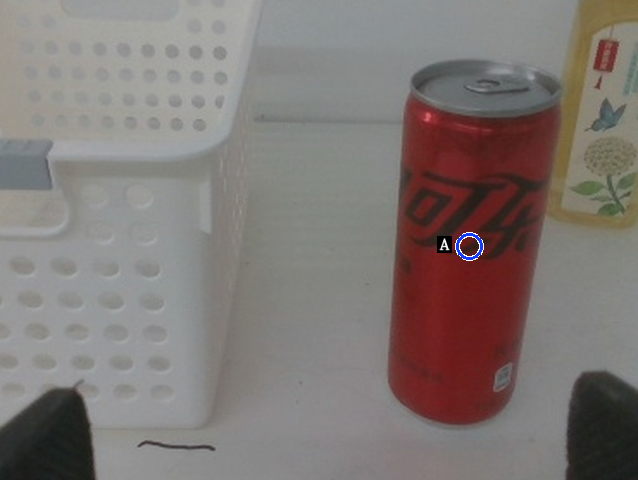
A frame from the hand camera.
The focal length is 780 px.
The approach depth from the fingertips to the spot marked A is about 0.17 m.
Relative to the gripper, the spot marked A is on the right.
